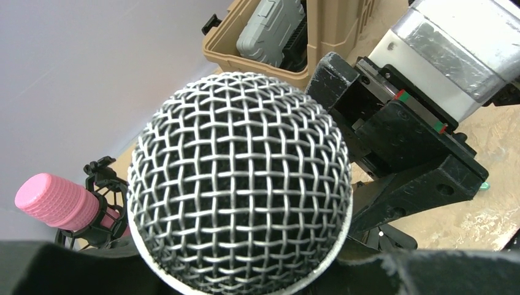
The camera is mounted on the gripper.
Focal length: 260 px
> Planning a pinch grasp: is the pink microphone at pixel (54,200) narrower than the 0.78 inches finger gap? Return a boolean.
false
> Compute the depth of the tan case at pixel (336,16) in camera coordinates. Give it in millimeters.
292 millimeters
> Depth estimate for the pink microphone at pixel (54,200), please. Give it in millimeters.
242 millimeters
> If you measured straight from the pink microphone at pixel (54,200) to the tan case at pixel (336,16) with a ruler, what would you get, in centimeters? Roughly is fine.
34 centimeters
